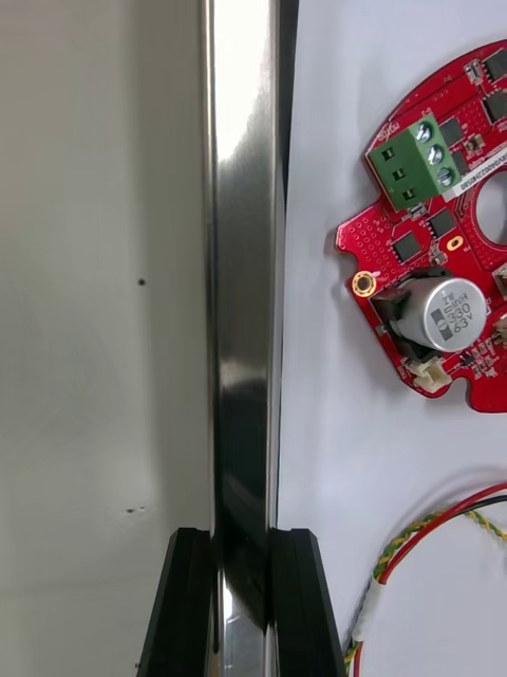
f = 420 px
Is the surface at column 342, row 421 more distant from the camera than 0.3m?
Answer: No.
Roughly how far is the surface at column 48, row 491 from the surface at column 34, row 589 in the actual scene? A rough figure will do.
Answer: About 0.03m.
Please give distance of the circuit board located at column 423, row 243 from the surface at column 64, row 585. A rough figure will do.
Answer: About 0.14m.
